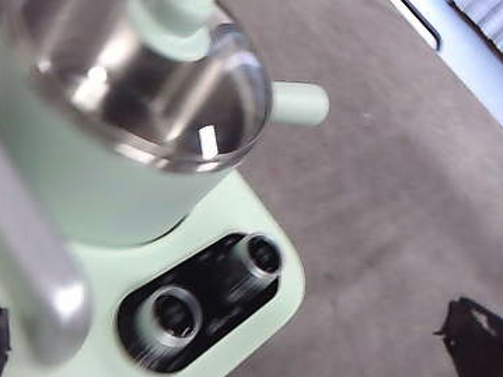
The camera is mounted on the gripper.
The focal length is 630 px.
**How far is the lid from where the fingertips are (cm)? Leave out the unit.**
24.9

